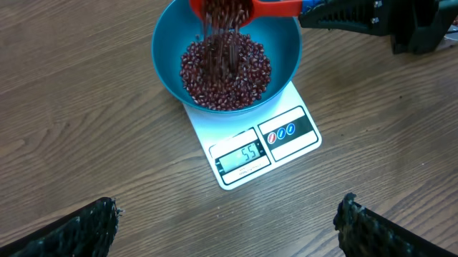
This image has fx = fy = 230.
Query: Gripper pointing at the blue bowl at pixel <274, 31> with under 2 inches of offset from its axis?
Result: nope
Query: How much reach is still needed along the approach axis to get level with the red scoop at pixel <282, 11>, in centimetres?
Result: 17.5 centimetres
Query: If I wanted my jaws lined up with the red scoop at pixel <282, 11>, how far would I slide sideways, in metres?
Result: 0.050 metres to the right
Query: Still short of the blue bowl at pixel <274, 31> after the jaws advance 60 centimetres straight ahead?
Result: nope
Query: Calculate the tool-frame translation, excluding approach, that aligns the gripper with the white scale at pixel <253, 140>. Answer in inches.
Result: 1.3 inches to the right, 3.1 inches down
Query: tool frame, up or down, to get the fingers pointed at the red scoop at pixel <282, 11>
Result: up
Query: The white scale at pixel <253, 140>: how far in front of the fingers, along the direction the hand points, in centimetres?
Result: 20.5 centimetres
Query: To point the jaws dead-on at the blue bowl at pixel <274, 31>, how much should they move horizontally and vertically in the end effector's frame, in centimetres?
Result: 5.8 centimetres to the right, 5.3 centimetres up
